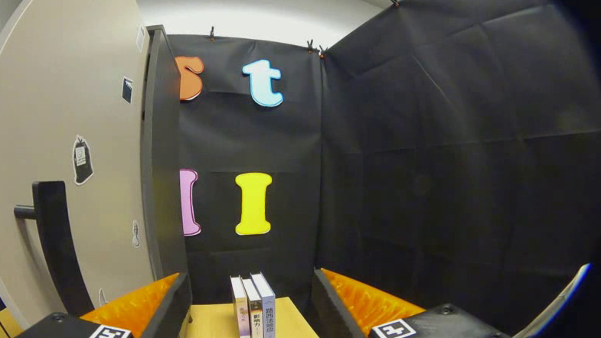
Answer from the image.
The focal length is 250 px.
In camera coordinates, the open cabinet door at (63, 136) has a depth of 128 mm.
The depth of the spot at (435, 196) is 624 mm.
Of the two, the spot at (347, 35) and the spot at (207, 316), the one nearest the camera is the spot at (207, 316).
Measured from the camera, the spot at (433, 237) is 606 mm away.
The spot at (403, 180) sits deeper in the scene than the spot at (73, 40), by 620 mm.
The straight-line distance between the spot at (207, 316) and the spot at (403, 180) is 856 mm.
